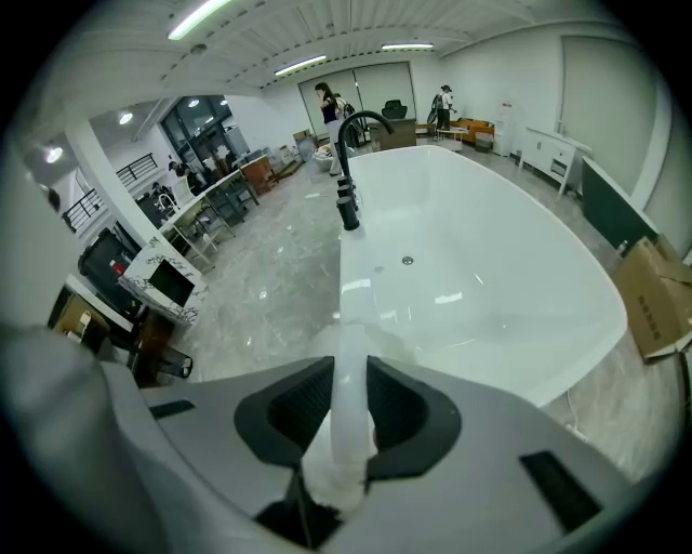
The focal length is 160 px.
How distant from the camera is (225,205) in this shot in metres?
2.256

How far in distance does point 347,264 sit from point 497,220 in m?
0.720

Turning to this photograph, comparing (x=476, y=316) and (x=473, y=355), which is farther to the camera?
(x=476, y=316)

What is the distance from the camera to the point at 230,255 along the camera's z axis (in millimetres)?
1808

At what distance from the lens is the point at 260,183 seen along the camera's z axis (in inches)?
123.80

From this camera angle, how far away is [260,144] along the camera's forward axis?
157.35 inches

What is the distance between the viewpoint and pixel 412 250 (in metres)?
0.934

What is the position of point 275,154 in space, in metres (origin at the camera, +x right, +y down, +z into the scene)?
(-2.357, -3.934, 4.179)

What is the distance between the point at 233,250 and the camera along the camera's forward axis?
188.8 cm

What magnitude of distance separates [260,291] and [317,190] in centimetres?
184.5

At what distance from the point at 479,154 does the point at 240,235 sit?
451.4 cm

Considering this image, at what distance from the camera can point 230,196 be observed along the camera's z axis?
2.386 m

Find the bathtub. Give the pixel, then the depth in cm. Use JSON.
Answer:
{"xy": [487, 281], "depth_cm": 64.9}

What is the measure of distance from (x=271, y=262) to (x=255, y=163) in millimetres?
3017

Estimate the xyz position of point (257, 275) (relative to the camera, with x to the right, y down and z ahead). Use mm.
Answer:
(-839, -28, 1380)

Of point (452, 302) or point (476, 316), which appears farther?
point (452, 302)

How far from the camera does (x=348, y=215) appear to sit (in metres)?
0.429
